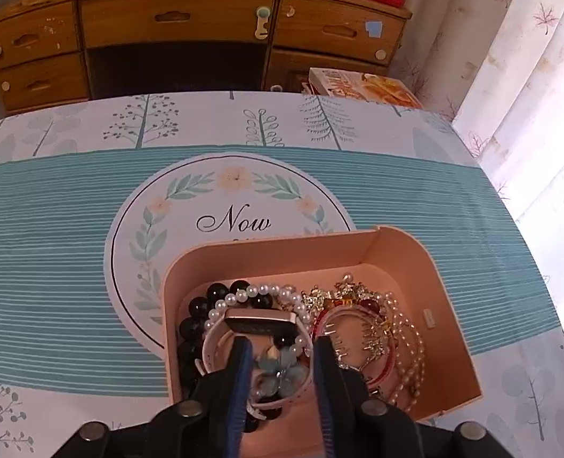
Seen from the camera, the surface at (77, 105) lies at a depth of 33.7 cm.
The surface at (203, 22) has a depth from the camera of 68.3 cm.
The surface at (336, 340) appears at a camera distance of 20.8 cm.
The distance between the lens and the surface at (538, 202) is 40.7 cm.
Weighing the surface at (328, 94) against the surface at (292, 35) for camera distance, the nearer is the surface at (328, 94).
